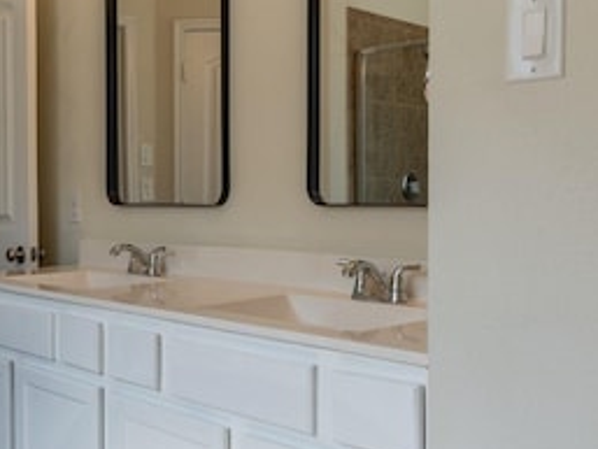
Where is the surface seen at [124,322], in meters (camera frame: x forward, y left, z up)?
(1.78, 0.41, -0.23)

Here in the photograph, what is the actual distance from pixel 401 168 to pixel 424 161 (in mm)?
71

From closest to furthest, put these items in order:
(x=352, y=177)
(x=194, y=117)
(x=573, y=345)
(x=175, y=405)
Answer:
1. (x=573, y=345)
2. (x=175, y=405)
3. (x=352, y=177)
4. (x=194, y=117)

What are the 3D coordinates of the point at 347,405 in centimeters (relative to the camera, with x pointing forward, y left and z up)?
(133, -8, -31)

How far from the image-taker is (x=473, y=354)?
42.8 inches

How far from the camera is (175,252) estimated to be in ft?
7.89

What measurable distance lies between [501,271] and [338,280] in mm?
960

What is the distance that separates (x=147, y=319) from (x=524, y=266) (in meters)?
0.95

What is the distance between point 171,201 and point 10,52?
93 centimetres

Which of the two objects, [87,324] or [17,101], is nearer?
[87,324]

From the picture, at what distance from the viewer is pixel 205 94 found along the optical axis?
2317 mm

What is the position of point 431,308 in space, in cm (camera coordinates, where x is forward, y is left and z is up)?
(114, -18, -12)

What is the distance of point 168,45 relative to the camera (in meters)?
2.42

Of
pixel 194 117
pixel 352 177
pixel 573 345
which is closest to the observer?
pixel 573 345

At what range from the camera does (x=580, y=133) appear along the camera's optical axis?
98 centimetres

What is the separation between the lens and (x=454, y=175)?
3.58 ft

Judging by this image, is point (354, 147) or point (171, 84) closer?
point (354, 147)

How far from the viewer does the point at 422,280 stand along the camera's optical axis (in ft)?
5.91

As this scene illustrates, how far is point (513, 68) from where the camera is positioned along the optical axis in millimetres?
1028

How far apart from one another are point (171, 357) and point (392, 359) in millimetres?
596

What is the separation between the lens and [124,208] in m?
2.63

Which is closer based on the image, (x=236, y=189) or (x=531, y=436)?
(x=531, y=436)

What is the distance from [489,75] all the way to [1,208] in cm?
232
